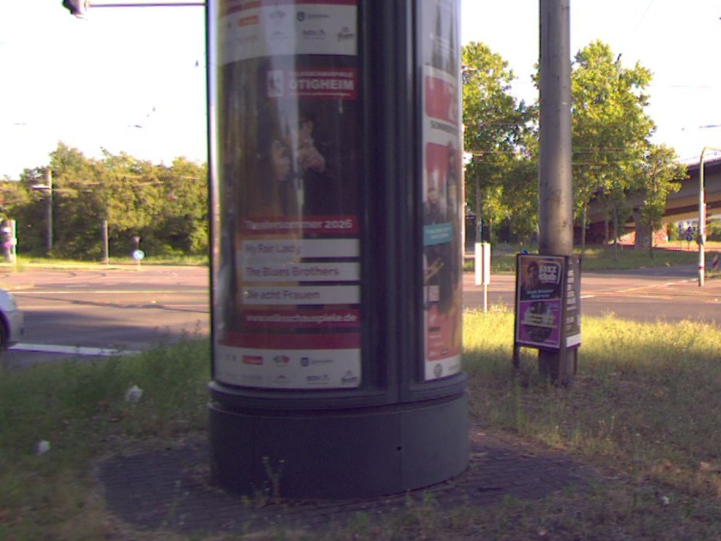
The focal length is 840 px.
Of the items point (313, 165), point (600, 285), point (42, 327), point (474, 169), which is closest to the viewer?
point (313, 165)

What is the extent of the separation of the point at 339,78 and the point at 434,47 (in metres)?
0.69

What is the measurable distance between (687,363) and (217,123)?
5897 mm

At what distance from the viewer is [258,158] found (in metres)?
4.70

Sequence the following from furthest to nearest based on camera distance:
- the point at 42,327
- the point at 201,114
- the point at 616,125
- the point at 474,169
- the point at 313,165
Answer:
the point at 474,169 → the point at 616,125 → the point at 42,327 → the point at 201,114 → the point at 313,165

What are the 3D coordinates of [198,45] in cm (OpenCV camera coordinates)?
(-93, -128, 530)

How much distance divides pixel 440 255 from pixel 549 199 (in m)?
3.35

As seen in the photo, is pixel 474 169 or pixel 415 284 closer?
pixel 415 284

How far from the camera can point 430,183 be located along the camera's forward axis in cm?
485

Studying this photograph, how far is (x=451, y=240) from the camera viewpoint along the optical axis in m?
5.10

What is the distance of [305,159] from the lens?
4.59 m

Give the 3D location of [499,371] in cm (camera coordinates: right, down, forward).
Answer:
(137, 96, 827)

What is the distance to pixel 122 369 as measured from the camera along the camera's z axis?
7.70 meters

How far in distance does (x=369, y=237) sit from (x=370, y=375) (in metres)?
0.70

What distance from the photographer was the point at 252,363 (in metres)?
4.69

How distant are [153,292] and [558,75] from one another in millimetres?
17208

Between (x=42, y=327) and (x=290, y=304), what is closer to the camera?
(x=290, y=304)

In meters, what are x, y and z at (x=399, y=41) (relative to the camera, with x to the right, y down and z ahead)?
(0.22, -1.20, 4.66)

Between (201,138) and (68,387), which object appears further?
(68,387)

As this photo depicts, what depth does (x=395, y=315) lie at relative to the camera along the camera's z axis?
15.2 ft

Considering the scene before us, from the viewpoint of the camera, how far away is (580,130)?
209 feet

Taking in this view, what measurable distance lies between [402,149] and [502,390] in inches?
126

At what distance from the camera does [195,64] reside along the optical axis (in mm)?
5095
